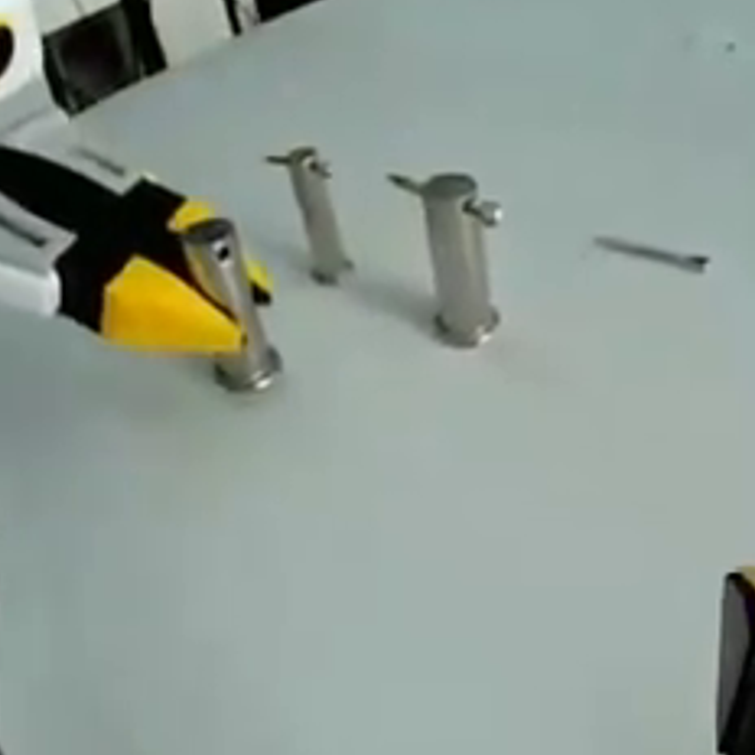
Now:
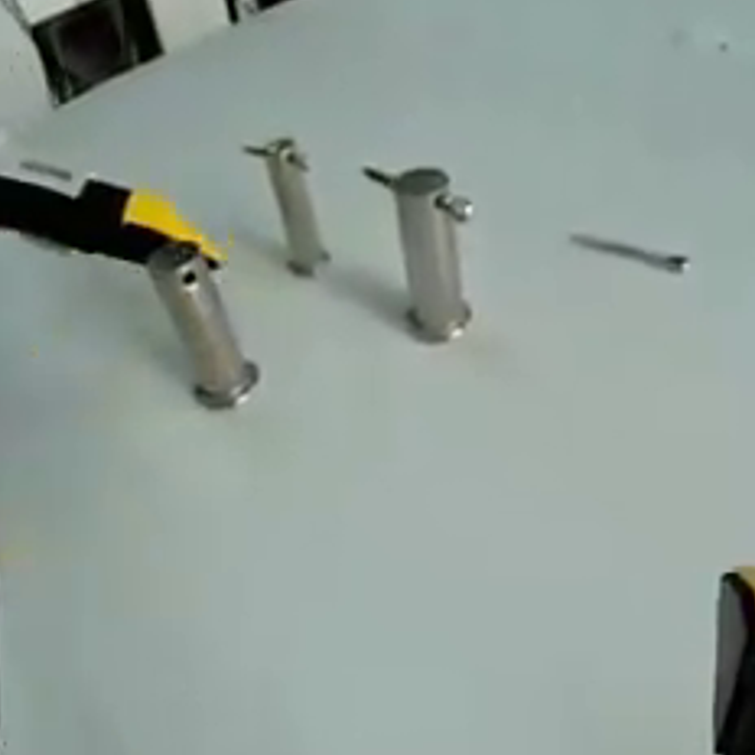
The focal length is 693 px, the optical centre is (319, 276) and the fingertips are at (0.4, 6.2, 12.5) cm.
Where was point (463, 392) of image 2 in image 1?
[486, 396]
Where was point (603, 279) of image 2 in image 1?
[626, 281]
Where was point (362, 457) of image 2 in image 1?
[393, 460]
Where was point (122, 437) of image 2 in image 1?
[146, 441]
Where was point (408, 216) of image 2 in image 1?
[436, 221]
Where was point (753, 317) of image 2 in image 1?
out of view
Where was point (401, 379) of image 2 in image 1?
[426, 383]
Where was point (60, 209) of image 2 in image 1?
[103, 207]
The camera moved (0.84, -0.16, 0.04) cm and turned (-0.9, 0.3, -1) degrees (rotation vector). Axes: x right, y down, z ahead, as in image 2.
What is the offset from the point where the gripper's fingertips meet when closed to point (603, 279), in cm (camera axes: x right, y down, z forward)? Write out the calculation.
Match in image 1: (626, 281)
Lens distortion: too large to triangulate
Estimated depth ≈ 26.9 cm
Right of the camera ≈ 11.7 cm
Down from the camera ≈ 0.1 cm
Offset = (right, down, depth) - fingertips = (11.7, 0.1, 26.9) - (0.4, 6.2, 12.5) = (11.3, -6.1, 14.4) cm
Would closing now pinch that exact spot? no
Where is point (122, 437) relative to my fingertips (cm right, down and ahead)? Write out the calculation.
Match in image 1: (146, 441)
Lens distortion: too large to triangulate
Estimated depth ≈ 25.4 cm
Right of the camera ≈ -7.6 cm
Down from the camera ≈ 6.2 cm
Offset = (right, down, depth) - fingertips = (-7.6, 6.2, 25.4) - (0.4, 6.2, 12.5) = (-8.0, 0.0, 12.9) cm
Would closing now pinch that exact spot? no
